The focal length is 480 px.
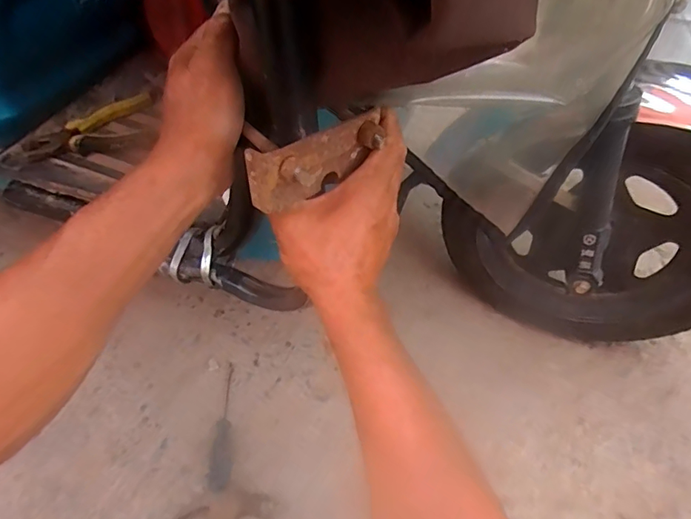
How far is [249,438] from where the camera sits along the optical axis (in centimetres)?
70.6

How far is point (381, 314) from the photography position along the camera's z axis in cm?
34.2

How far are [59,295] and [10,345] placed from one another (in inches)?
1.46

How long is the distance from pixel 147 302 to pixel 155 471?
0.286 metres

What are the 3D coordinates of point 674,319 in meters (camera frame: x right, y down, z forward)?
(0.508, 0.092, 0.748)

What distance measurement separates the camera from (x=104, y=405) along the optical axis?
0.726 metres

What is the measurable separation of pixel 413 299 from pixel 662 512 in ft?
1.559

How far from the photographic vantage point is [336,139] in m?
0.333

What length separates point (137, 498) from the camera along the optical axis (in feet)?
2.105

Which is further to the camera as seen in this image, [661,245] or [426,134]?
[426,134]

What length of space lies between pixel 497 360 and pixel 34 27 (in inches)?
32.91

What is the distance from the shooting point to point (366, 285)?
1.148 ft

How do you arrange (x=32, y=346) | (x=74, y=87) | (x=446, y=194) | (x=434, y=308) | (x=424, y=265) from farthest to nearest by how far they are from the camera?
(x=424, y=265), (x=434, y=308), (x=74, y=87), (x=446, y=194), (x=32, y=346)

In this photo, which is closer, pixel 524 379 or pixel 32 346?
pixel 32 346

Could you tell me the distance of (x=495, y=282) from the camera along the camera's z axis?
867 millimetres

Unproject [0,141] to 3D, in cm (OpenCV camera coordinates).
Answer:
(-46.1, -15.8, 64.7)

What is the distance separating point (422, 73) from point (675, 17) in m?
1.143

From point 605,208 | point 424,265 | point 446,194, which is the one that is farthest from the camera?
point 424,265

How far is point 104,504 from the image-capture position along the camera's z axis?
2.086ft

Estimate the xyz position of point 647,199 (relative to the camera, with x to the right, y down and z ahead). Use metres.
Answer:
(0.417, -0.082, 0.668)

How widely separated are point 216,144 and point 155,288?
58.8 cm

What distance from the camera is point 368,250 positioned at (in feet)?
1.143

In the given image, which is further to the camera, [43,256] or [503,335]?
[503,335]
